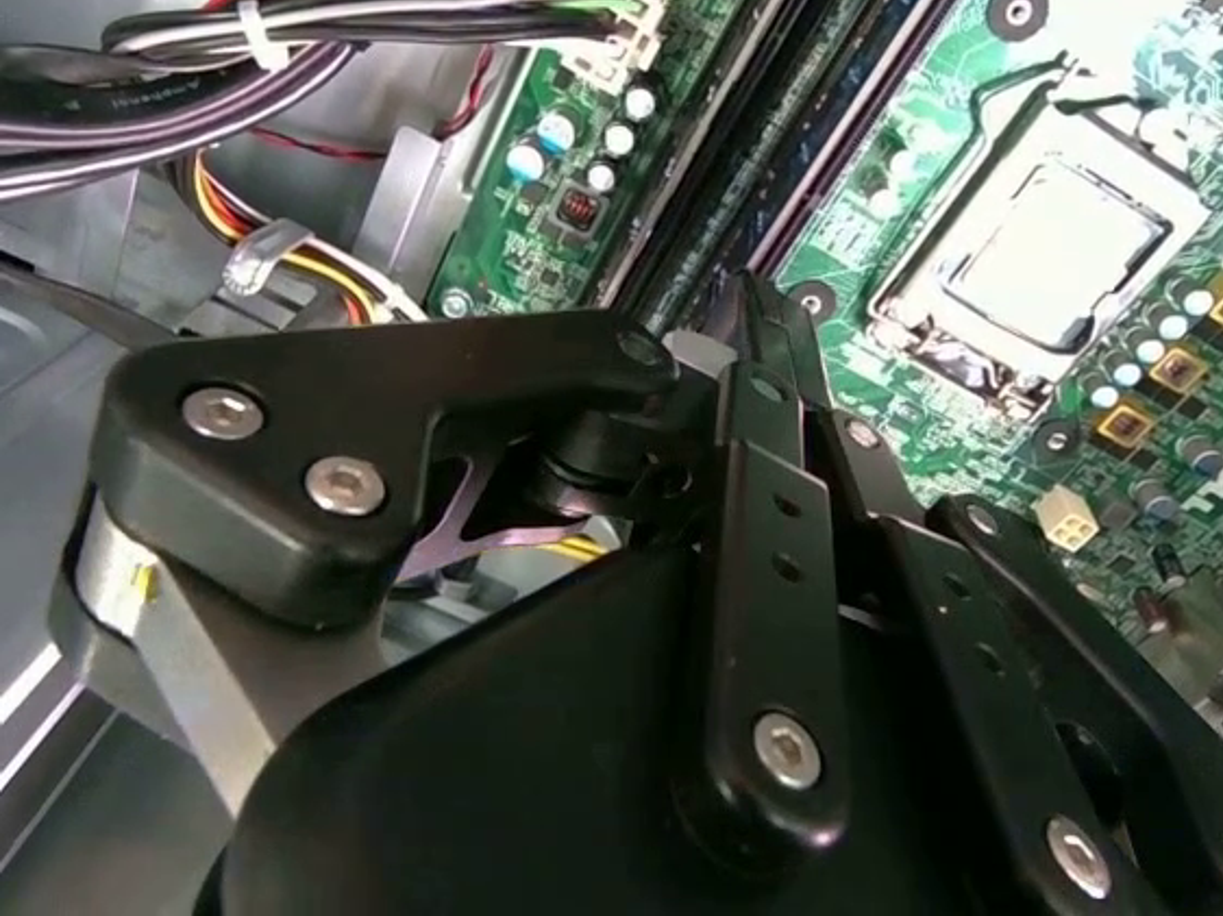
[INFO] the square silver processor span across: 0.037 m
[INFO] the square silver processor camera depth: 0.190 m
